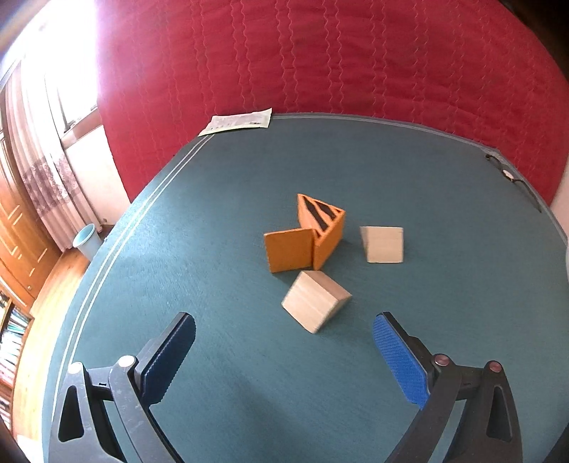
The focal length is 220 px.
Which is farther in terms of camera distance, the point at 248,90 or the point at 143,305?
the point at 248,90

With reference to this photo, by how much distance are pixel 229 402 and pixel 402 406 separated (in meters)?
0.10

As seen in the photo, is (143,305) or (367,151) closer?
(143,305)

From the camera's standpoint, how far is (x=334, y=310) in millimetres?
126

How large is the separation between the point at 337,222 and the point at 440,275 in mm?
97

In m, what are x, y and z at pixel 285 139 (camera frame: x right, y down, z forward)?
(-0.001, -0.175, 0.317)

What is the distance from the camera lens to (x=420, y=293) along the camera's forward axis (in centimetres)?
13.8

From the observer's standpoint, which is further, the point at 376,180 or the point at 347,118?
the point at 347,118

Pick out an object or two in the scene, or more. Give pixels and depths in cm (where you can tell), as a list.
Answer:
- red quilted cover [320, 53]
- pale wooden wedge block [315, 301]: 12.7 cm
- orange triangular block [325, 228]: 14.4 cm
- orange flat block [290, 249]: 14.1 cm
- blue bin [85, 240]
- paper sheet [238, 121]: 38.3 cm

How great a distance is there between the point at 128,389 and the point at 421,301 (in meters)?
0.17

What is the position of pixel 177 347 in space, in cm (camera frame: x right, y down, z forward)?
(-4.9, 4.4, 8.4)

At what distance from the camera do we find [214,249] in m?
0.18

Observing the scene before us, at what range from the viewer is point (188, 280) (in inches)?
6.30

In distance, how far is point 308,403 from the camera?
0.329ft

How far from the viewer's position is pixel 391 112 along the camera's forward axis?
38.5cm

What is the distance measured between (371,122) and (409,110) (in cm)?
12.1

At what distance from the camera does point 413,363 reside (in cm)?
6.5

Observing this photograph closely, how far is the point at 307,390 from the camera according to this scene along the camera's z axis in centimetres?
10.6
